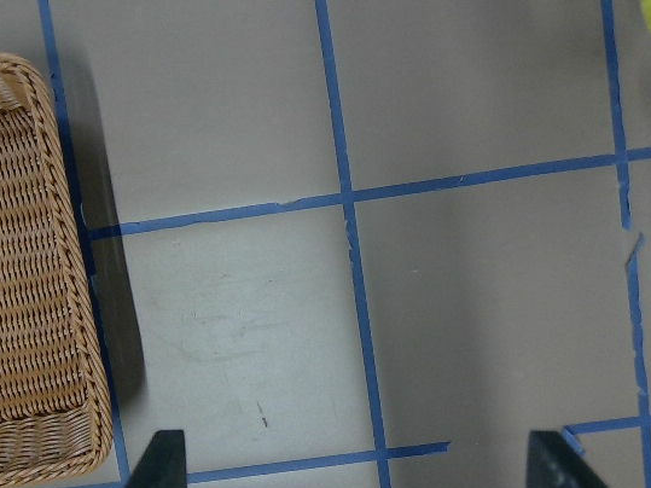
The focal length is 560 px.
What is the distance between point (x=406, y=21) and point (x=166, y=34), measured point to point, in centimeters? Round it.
~21 centimeters
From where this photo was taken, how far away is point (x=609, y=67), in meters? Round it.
~0.48 meters
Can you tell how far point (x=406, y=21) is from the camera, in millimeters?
~481 millimeters
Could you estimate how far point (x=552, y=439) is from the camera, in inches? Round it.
~5 inches
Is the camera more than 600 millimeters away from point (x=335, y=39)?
no
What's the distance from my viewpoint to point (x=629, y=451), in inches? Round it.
~20 inches
